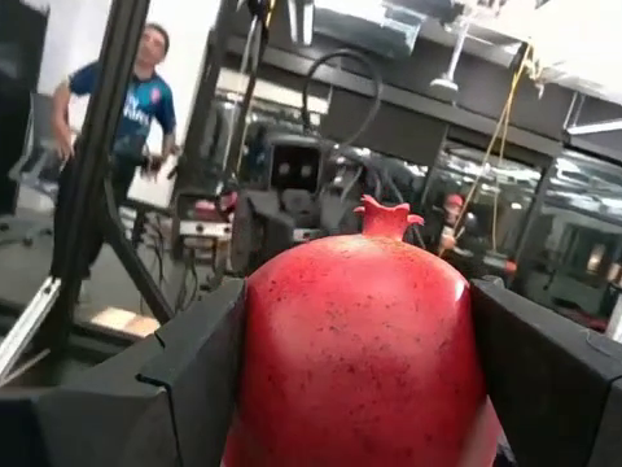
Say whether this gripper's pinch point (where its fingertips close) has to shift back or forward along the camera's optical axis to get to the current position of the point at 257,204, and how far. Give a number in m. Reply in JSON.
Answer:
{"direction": "forward", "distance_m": 0.209}

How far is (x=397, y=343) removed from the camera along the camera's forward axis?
0.084 meters

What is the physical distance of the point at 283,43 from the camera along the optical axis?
13.151ft

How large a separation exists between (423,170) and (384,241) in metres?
4.697

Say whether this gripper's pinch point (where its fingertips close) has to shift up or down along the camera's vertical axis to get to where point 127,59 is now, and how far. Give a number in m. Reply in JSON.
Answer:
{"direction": "up", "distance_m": 0.252}

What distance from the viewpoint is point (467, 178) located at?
4632 mm

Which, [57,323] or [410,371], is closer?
[410,371]

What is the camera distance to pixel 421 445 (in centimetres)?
8.2

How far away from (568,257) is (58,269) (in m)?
5.326

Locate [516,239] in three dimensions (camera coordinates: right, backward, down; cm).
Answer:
(235.1, -472.4, 6.6)

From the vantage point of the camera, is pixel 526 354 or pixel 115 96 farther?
pixel 115 96

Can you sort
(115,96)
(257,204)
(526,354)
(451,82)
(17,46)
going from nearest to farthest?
1. (526,354)
2. (257,204)
3. (115,96)
4. (17,46)
5. (451,82)

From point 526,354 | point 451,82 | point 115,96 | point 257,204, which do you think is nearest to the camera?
point 526,354

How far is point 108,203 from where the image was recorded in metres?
0.599

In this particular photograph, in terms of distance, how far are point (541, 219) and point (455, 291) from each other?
5302 mm

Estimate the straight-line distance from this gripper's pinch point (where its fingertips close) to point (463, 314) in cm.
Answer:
2.5

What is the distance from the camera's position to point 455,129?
178.90 inches

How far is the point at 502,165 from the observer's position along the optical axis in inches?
182.08

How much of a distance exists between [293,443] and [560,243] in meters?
5.474

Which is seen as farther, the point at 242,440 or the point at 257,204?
the point at 257,204

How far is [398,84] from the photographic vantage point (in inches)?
174.81

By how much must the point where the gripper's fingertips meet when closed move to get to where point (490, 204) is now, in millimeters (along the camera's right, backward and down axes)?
(2009, -4562, -347)

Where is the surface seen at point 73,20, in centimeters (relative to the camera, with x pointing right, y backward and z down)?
(-182.0, -327.3, -163.5)

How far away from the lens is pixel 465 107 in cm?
449.3

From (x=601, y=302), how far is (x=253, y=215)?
566.5 cm

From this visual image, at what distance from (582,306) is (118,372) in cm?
573.9

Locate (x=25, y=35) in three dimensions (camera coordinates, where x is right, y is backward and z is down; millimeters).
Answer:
(-2024, -3041, -1403)
